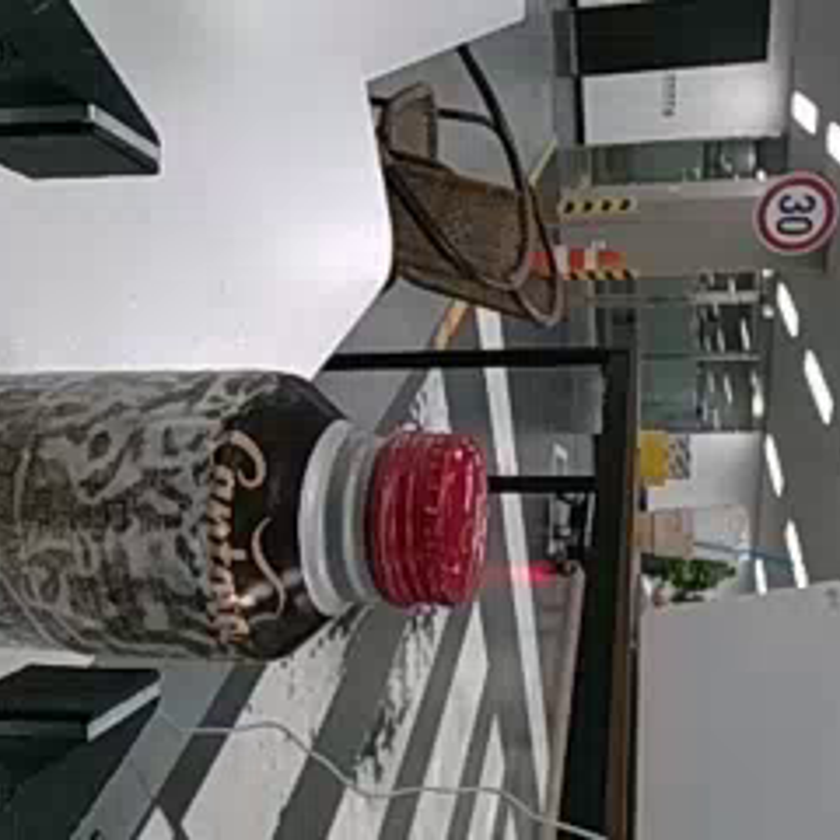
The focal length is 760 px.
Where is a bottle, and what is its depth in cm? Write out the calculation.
Position in the image: (131, 516)
Opposite edges: (180, 376), (180, 656)
Size in the image = 656 - 376 = 280 px
Actual size: about 5.9 cm
Distance from the camera = focal length * actual size / size in the image = 760 * 5.9 / 280 = 16.0 cm
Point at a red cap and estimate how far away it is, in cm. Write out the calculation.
Position in the image: (425, 505)
Opposite edges: (427, 435), (427, 603)
Size in the image = 603 - 435 = 168 px
Actual size: about 3.6 cm
Distance from the camera = focal length * actual size / size in the image = 760 * 3.6 / 168 = 16.3 cm
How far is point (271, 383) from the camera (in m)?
0.164
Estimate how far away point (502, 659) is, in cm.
459.6
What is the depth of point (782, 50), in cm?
901.7
